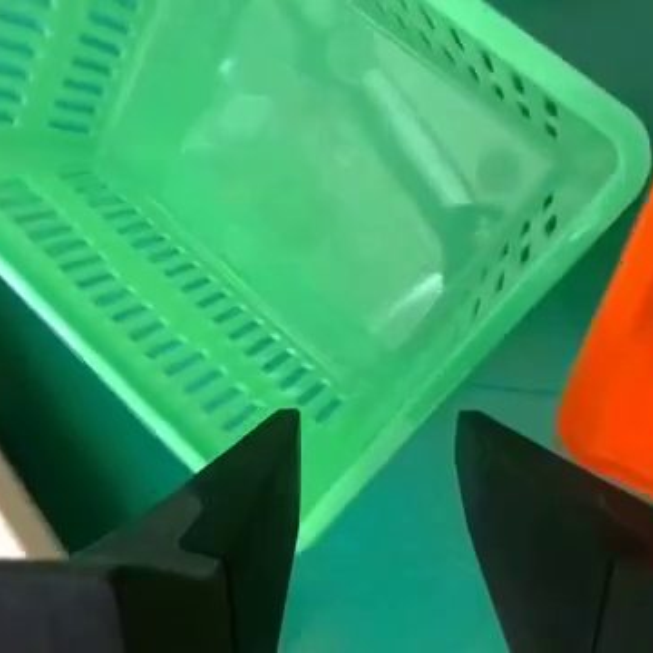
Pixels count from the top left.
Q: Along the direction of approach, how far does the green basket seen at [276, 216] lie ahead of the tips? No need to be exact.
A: Roughly 9 centimetres.
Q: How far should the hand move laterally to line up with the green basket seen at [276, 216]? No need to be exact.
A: Roughly 3 centimetres left for the green basket seen at [276, 216].
